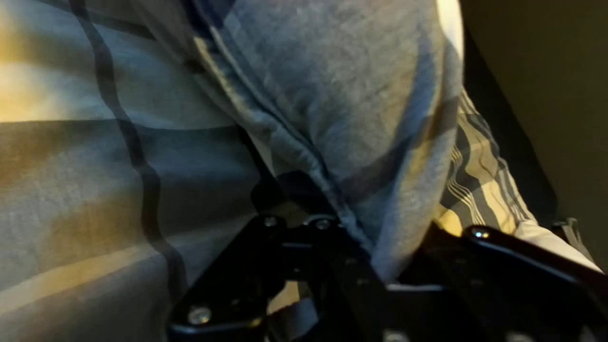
Prompt: Quick one: how much further out is point (542,103) than point (114,129) in centimetres? Roughly is fine.
Response: Point (542,103) is farther by 192 cm.

Prompt: what depth is point (591,197) at
[centimetres] Roughly is fine.
Response: About 200 cm from the camera.

Prompt: Along the viewing direction, how far away is point (352,220) in centimetres? Roughly is fine.
Response: That's 13 cm.

Prompt: So how far away from us is point (40,54) in this picture in centimetres? Roughly is fine.
Response: Roughly 17 cm.

Prompt: What's the camera depth reading for point (101,220) in centimetres? Roughly is fine.
Response: The depth is 16 cm.

